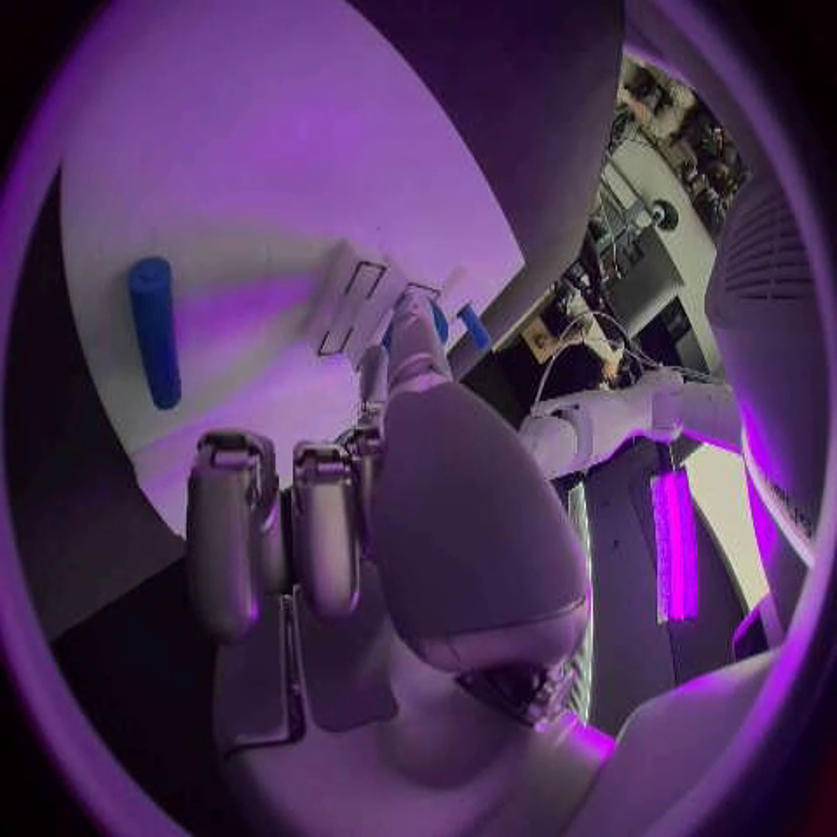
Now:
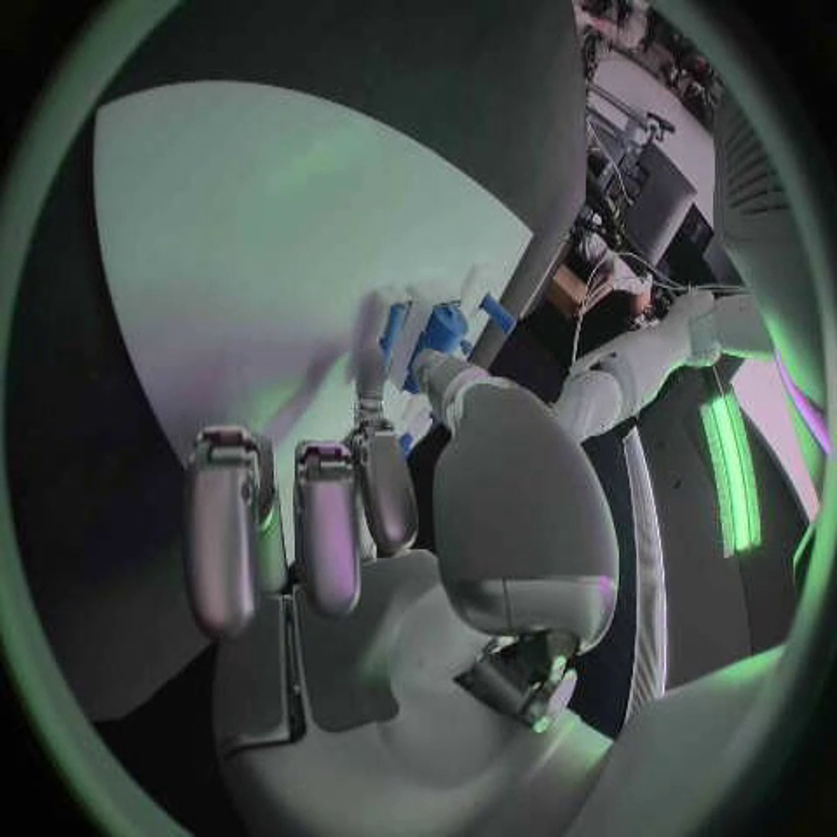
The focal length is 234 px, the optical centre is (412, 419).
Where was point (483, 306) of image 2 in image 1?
[462, 314]
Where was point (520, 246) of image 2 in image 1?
[510, 271]
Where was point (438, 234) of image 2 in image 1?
[431, 212]
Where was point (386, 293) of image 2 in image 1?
[357, 246]
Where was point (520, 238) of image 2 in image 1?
[512, 261]
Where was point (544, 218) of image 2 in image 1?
[539, 254]
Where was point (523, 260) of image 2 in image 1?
[509, 287]
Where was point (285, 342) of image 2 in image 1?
[233, 259]
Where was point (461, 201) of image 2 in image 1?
[463, 189]
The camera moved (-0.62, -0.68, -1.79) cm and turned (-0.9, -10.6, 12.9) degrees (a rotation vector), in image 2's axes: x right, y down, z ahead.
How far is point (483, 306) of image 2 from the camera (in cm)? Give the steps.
In image 1: (462, 314)
Lens distortion: too large to triangulate
Depth ≈ 24.8 cm
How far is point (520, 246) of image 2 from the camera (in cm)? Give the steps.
In image 1: (510, 271)
Lens distortion: too large to triangulate
Depth ≈ 25.9 cm
